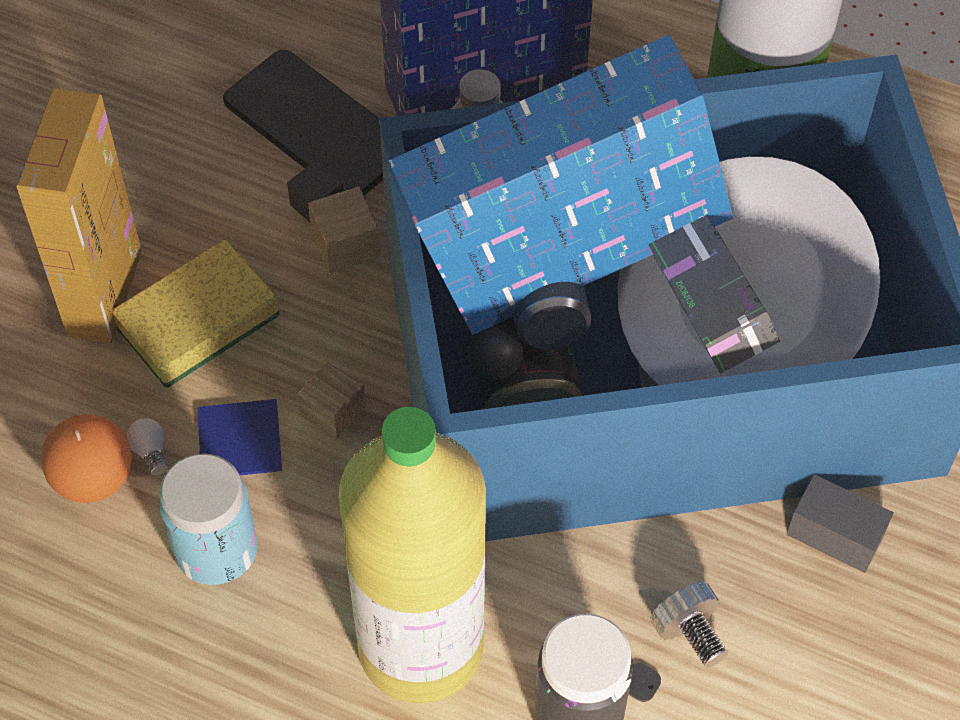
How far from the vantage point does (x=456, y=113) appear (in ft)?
4.556

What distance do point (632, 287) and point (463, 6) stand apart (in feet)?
0.831

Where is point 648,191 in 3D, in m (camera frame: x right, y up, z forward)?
(0.112, 0.112, 1.299)

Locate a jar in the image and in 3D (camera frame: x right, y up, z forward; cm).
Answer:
(208, 519), at (-18.2, -10.7, 130.5)

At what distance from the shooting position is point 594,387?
1.467 m

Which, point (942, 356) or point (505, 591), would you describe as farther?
point (505, 591)

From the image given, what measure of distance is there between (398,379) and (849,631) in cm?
38.1

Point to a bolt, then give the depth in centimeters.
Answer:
(691,621), 133.8 centimeters

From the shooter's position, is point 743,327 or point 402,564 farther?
point 743,327

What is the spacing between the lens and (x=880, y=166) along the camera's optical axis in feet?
4.751

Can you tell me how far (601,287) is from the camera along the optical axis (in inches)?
59.55

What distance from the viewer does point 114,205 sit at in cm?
143.7

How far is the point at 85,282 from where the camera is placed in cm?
141.6

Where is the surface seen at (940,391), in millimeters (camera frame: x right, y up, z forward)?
(311, -21, 1315)

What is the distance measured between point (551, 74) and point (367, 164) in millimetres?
167

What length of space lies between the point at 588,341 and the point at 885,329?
228 mm

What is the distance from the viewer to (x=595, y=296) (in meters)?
1.508

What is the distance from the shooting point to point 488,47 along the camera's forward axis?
152.3 cm

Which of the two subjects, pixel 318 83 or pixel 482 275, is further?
pixel 318 83
